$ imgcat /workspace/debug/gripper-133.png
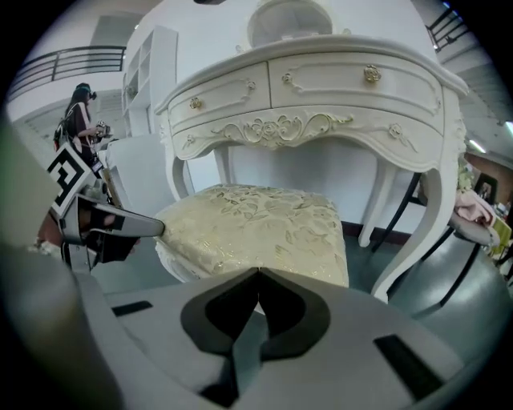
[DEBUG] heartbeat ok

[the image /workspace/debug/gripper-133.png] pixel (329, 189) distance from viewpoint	642 mm
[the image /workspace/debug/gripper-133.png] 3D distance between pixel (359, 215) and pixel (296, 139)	703 mm
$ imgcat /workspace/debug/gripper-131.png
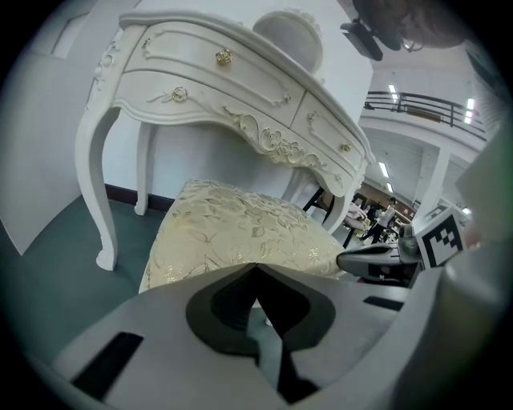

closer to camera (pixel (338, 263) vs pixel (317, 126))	pixel (338, 263)
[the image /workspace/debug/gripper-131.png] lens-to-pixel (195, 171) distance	638 mm
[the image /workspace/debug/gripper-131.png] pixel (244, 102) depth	203 mm
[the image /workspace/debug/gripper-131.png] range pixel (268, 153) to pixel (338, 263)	274 mm
